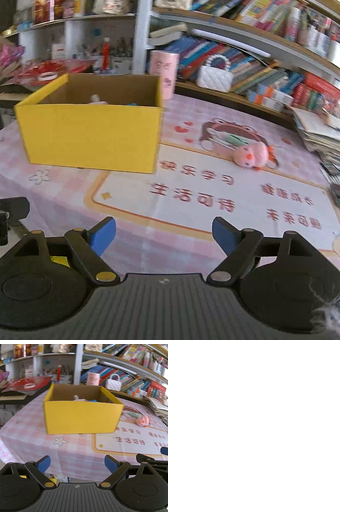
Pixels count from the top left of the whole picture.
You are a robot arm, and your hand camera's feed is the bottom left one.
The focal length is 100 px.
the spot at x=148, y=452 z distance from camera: 297 mm
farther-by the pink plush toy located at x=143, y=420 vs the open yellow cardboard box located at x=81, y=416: 126 mm
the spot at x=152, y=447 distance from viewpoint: 323 mm
